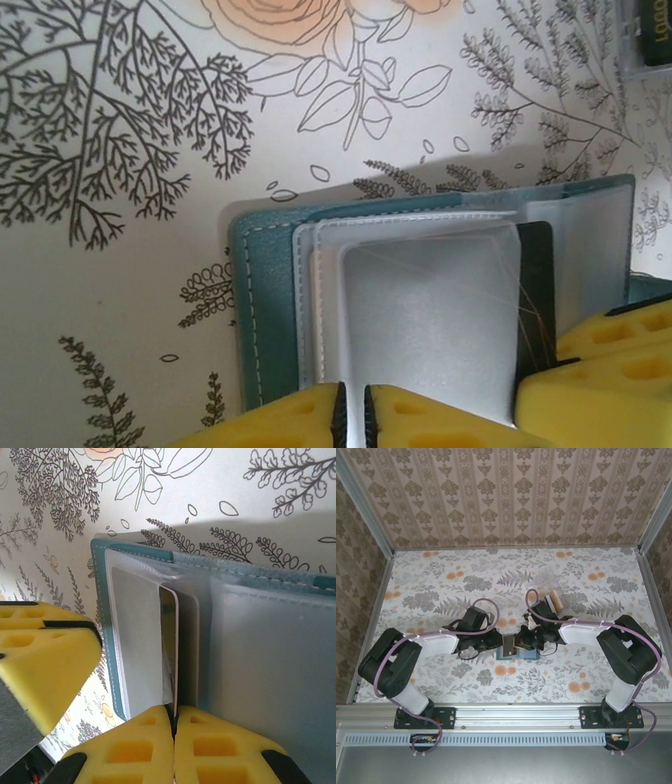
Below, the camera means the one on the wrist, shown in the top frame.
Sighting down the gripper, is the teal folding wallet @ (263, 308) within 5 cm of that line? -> yes
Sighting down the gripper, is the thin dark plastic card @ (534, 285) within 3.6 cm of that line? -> no
